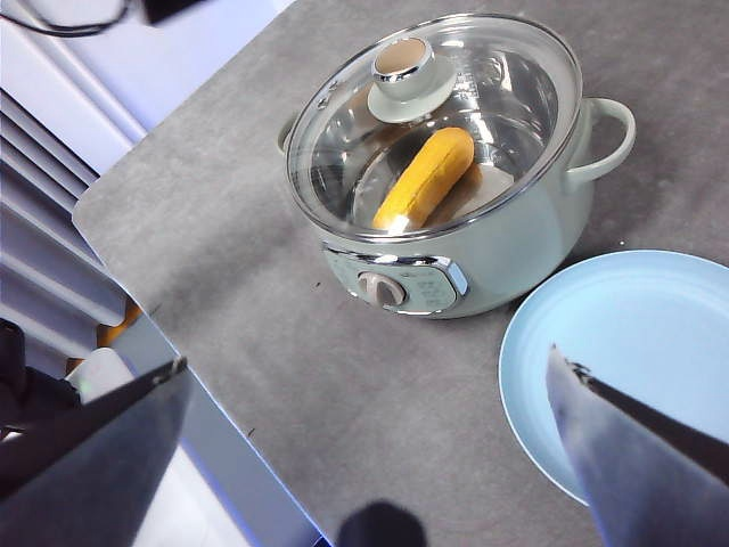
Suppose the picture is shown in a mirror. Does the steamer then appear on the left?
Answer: yes
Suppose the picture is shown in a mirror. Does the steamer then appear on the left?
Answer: yes
